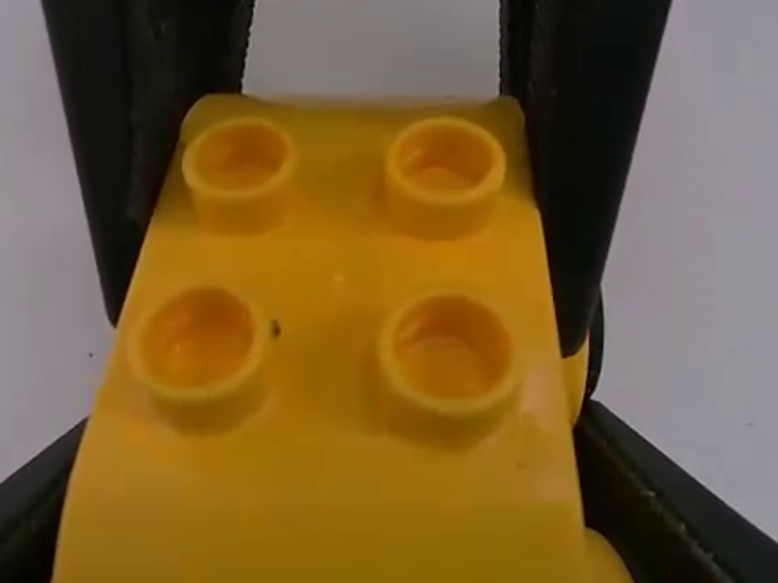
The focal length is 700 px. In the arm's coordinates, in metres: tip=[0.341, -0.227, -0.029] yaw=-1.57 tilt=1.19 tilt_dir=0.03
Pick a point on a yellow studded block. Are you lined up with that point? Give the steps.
Yellow studded block: at (343, 517)
Spot straight below the gripper: (343, 446)
Offset right in the picture ≈ 0.003 m
Offset up in the picture ≈ -0.021 m
Picture right, in the arm's axes = (cos(yaw), sin(yaw)) = (cos(-1.57), sin(-1.57)) = (0.001, -1.000)
Picture up, in the arm's axes = (-sin(yaw), cos(yaw)) = (1.000, 0.001)
Move = offset right × picture right + offset up × picture up = 0.003 × (0.001, -1.000) + (-0.021) × (1.000, 0.001) = (-0.021, -0.003) m
Goal = tip + move = (0.341, -0.227) + (-0.021, -0.003) = (0.320, -0.230) m
Length of the move = √((-0.021)² + (-0.003)²) = 0.021 m
Lined up (within 0.02 m)? 0.021 ≥ 0.02, so no
